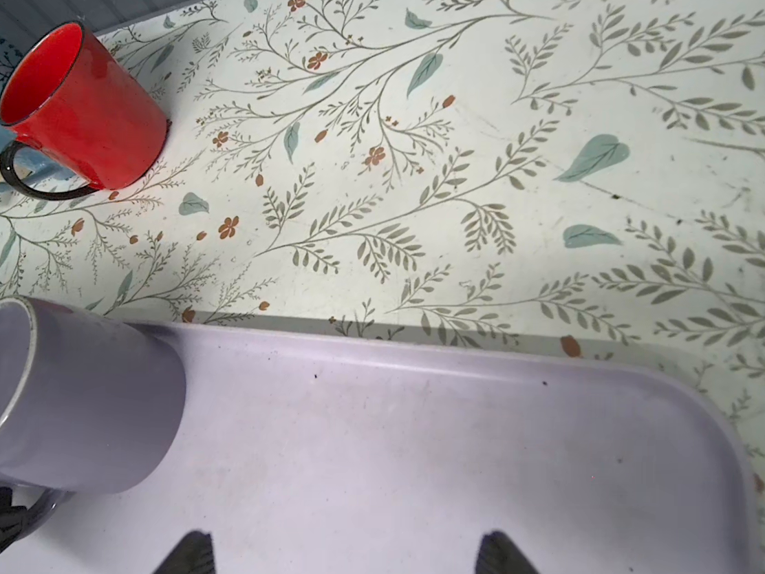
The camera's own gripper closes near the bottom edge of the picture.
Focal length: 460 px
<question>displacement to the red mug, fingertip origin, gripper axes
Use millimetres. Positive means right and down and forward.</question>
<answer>(-182, -48, 282)</answer>
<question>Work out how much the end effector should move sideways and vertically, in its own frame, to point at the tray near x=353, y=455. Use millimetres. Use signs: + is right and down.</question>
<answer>(5, 70)</answer>
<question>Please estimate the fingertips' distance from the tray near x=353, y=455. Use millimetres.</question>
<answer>119</answer>
